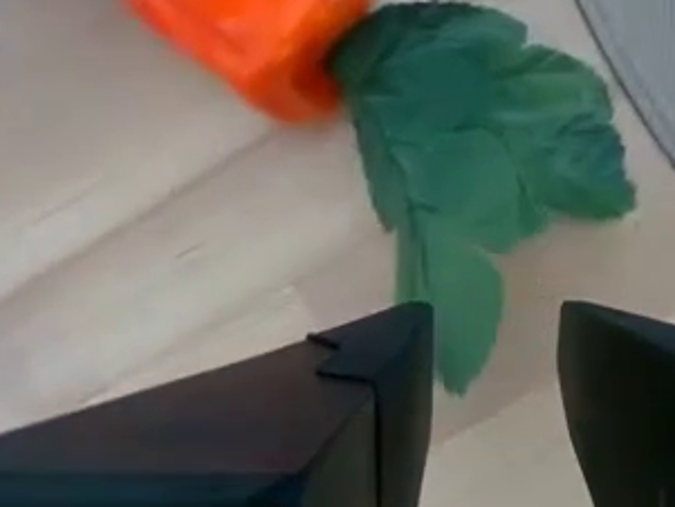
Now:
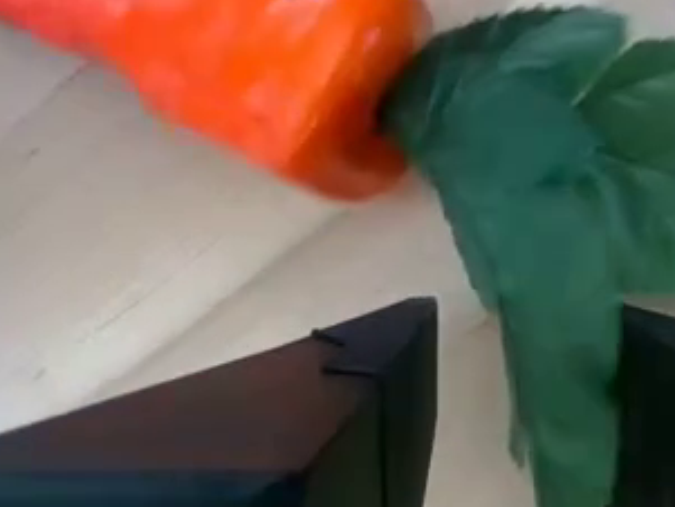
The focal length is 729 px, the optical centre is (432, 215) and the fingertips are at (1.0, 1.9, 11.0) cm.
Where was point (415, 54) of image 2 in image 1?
[367, 17]
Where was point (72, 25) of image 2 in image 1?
out of view
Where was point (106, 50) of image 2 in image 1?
out of view
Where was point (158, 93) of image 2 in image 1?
[140, 5]
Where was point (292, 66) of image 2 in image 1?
[268, 7]
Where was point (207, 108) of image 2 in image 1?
[185, 27]
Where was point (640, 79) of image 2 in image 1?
[528, 72]
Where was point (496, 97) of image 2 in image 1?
[429, 63]
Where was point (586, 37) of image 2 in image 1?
[497, 32]
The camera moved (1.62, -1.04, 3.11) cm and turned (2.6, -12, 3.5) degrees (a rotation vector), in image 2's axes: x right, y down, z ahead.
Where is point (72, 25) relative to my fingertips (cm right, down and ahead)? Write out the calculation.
Match in image 1: out of view, so can't triangulate
Depth ~ 12.7 cm
Right of the camera = (x - centre x) * depth / focal length = (72 - 432) * 12.7 / 729 = -6.3 cm
Down from the camera = (y - centre y) * depth / focal length = (25 - 215) * 12.7 / 729 = -3.3 cm
Offset = (right, down, depth) - fingertips = (-6.3, -3.3, 12.7) - (1.0, 1.9, 11.0) = (-7.3, -5.2, 1.7) cm
Is that point where the fingertips would close? no
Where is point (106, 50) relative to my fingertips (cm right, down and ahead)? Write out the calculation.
Match in image 1: out of view, so can't triangulate
Depth ~ 12.5 cm
Right of the camera = (x - centre x) * depth / focal length = (106 - 432) * 12.5 / 729 = -5.6 cm
Down from the camera = (y - centre y) * depth / focal length = (50 - 215) * 12.5 / 729 = -2.8 cm
Offset = (right, down, depth) - fingertips = (-5.6, -2.8, 12.5) - (1.0, 1.9, 11.0) = (-6.6, -4.7, 1.5) cm
Is that point where the fingertips would close? no
